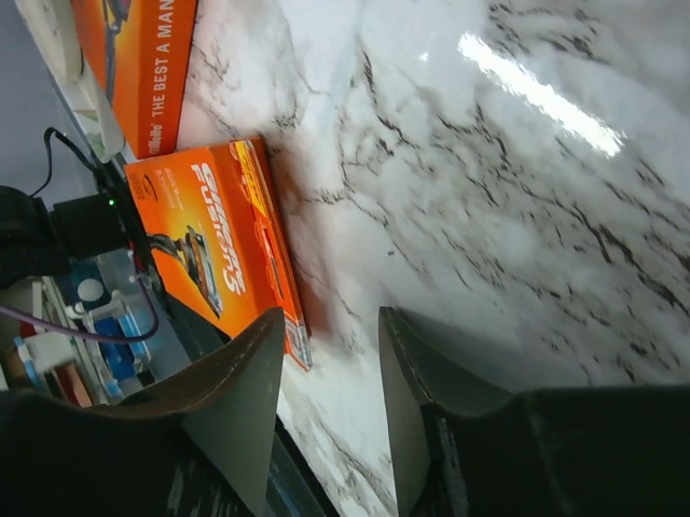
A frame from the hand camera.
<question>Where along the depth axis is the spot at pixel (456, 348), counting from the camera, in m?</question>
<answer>0.130</answer>
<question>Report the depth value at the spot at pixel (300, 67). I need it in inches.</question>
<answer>5.7</answer>
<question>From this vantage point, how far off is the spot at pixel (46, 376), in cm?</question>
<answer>200.5</answer>
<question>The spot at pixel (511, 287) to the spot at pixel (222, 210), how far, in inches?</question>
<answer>4.8</answer>
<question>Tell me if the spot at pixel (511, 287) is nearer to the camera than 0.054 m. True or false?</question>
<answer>false</answer>
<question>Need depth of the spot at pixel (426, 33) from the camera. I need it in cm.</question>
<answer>10.1</answer>
